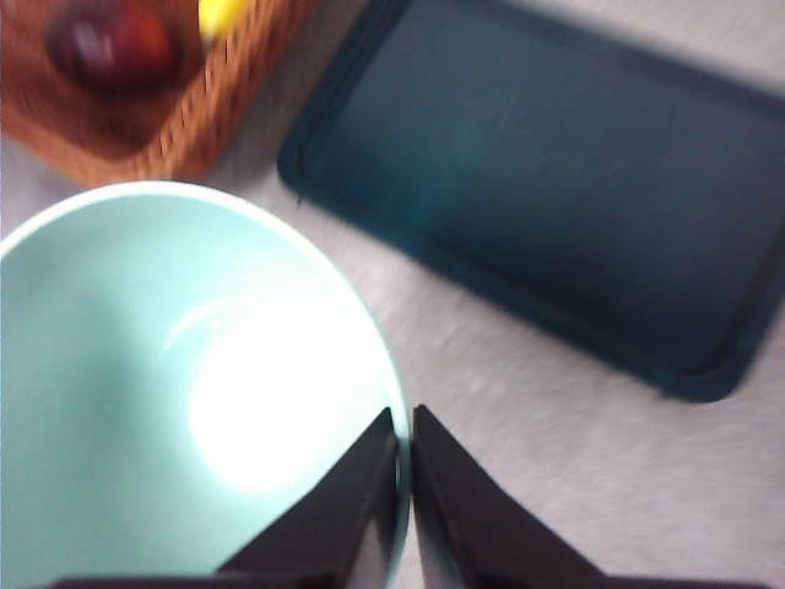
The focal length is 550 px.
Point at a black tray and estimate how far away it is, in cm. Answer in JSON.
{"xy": [593, 180], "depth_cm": 28.5}
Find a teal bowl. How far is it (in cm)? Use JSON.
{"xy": [198, 365], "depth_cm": 17.4}
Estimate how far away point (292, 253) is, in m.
0.135
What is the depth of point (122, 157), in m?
0.329
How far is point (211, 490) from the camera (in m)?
0.170
